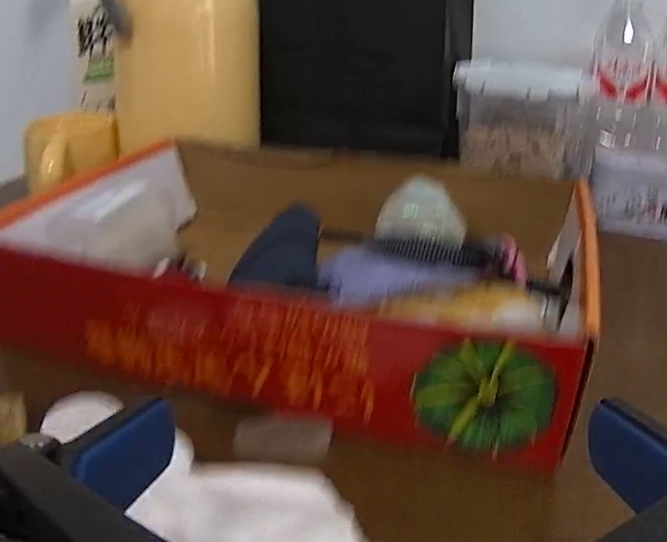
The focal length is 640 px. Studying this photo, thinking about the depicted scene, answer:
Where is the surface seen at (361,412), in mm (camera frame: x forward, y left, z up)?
(275, -12, -62)

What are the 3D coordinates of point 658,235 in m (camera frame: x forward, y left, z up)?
(0.524, -0.293, 0.031)

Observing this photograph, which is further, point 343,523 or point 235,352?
point 235,352

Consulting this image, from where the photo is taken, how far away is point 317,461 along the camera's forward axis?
0.273 m

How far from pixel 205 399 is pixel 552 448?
0.547ft

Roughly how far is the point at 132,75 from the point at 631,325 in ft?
1.510

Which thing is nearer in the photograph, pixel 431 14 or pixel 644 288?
pixel 644 288

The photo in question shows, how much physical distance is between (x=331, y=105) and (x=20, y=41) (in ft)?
2.069

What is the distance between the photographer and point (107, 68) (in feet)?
2.161

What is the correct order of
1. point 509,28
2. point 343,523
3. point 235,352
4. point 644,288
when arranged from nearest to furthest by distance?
point 343,523, point 235,352, point 644,288, point 509,28

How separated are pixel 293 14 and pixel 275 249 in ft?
1.252

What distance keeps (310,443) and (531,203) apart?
253 millimetres

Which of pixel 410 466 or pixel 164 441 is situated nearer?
pixel 164 441

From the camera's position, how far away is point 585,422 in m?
0.292

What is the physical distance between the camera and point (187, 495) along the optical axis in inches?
8.46

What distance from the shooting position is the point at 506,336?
235 mm

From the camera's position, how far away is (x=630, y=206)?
525mm

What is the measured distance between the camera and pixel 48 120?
59.6 cm

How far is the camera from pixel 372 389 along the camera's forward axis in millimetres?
267

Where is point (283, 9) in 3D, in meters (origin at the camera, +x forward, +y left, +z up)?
(0.622, 0.055, 0.270)

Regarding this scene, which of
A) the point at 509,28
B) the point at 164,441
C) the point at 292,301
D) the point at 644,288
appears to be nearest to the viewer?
the point at 164,441

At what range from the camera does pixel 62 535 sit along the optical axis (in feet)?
0.219

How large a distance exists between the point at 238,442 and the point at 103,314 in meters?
0.093
